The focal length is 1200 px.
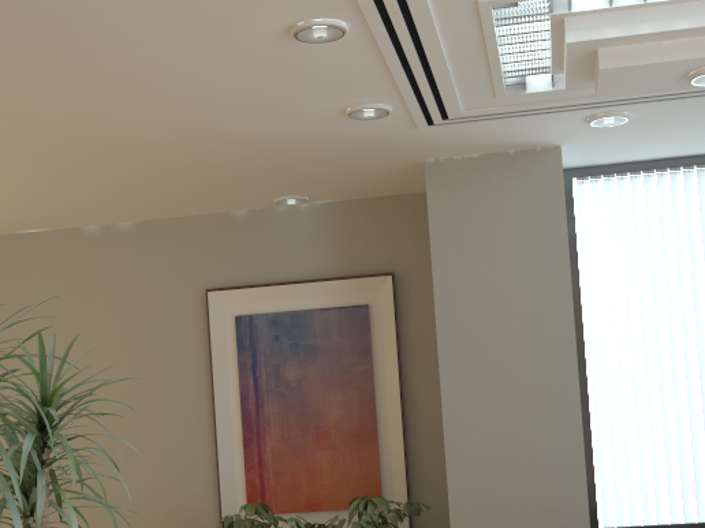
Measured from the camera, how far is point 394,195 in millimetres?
8116

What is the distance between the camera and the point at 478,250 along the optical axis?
7032mm

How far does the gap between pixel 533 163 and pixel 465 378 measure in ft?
4.28

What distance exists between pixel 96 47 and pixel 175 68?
1.40ft

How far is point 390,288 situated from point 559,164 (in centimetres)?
153

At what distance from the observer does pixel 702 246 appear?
24.8ft

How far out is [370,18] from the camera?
4.69m

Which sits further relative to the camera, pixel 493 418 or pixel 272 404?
pixel 272 404

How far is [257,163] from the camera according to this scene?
6.94m

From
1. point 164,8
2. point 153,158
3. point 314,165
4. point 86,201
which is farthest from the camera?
point 86,201

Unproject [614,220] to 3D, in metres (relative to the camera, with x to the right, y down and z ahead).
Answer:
(1.65, -0.27, 7.69)

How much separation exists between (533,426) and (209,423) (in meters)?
2.39

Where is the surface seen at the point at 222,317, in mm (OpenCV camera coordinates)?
(-885, 364, 8178)

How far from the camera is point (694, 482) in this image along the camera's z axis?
24.2 feet

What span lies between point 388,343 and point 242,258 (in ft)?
3.84

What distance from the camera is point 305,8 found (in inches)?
180

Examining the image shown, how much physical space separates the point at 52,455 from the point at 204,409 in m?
1.14

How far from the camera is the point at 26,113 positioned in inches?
223

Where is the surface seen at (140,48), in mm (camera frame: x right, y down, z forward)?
(-841, -847, 4883)

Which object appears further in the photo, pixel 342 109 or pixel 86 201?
pixel 86 201

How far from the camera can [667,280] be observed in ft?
24.8

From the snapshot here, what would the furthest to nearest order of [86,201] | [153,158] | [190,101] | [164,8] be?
1. [86,201]
2. [153,158]
3. [190,101]
4. [164,8]

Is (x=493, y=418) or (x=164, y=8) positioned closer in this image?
(x=164, y=8)
